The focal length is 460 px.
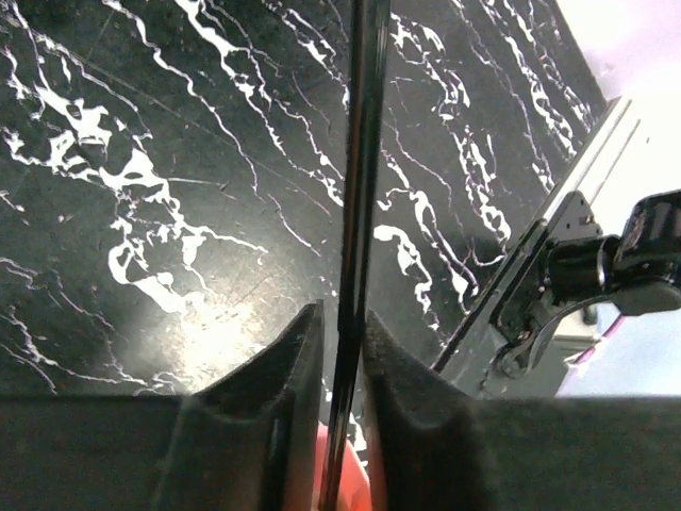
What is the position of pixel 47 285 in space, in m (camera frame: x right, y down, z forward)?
(-0.146, 0.015, 0.230)

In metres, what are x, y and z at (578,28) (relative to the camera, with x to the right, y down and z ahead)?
(0.279, -0.266, 0.532)

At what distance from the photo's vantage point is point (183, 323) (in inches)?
10.37

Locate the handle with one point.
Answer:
(356,234)

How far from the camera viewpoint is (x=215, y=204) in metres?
0.281

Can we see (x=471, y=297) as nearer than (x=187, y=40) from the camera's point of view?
No

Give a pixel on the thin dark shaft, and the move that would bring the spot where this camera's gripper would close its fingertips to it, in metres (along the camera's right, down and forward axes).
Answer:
[363, 160], offset (0.006, -0.040, -0.047)

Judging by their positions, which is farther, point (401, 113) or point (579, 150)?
point (579, 150)

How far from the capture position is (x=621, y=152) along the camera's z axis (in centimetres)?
56.0

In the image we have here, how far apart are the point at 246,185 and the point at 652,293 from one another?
0.311 m

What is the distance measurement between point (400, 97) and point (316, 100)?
8.0 centimetres

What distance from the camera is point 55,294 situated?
0.758 feet

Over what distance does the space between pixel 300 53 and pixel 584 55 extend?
398 millimetres

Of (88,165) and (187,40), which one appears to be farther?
(187,40)

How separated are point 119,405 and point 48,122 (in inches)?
10.08

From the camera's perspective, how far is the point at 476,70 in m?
0.426

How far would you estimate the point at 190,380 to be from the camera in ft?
0.860

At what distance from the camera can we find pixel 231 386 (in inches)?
3.26

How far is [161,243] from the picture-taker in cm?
26.1
